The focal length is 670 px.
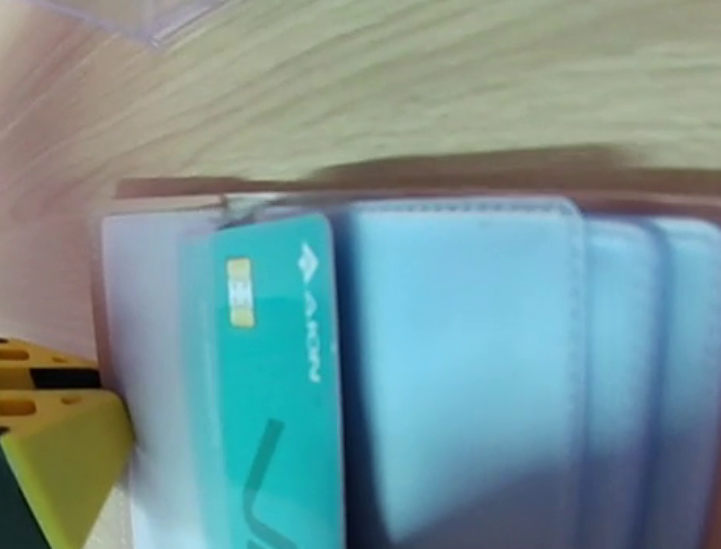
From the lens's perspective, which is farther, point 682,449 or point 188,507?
point 188,507

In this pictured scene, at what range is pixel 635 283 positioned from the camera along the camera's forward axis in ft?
0.209

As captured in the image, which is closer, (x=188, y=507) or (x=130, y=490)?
(x=188, y=507)

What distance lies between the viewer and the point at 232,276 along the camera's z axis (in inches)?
4.11

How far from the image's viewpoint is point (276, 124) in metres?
0.116

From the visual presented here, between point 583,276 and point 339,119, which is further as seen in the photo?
point 339,119

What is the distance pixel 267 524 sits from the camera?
0.340ft

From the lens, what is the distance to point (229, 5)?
12.7cm

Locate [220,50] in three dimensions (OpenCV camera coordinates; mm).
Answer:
(-29, -46, 129)

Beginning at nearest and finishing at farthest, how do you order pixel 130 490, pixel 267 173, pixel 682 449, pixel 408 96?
pixel 682 449 → pixel 408 96 → pixel 267 173 → pixel 130 490

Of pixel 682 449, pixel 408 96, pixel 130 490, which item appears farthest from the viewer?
pixel 130 490

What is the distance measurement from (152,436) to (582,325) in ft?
0.348

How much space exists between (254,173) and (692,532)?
0.094m

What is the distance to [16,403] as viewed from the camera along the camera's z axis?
0.437 feet

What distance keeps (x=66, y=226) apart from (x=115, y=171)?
0.042 meters

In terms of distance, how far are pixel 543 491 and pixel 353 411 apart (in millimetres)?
30

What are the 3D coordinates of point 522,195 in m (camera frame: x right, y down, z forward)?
(0.020, -0.010, 0.081)

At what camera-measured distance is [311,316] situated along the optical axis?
0.091 m

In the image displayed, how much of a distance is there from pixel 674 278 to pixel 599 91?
0.024 metres

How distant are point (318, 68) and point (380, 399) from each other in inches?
2.20

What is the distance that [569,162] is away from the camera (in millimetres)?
76

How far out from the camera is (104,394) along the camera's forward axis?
14.9cm

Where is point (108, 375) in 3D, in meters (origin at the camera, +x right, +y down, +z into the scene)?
(-0.064, 0.026, 0.159)
